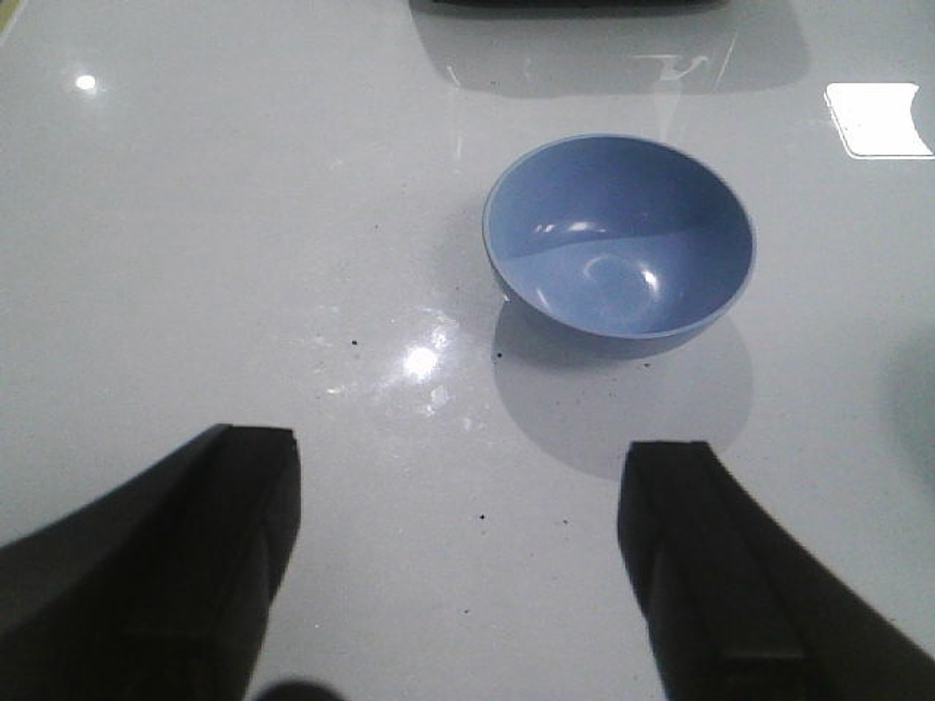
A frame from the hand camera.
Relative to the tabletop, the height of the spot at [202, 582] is 24 cm.
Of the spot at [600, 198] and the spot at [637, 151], the spot at [637, 151] is higher.
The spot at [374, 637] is 0 cm above the tabletop.
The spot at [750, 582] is 24 cm above the tabletop.
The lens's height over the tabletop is 32 cm.
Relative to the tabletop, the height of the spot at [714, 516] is 23 cm.
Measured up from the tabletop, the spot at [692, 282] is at 2 cm.
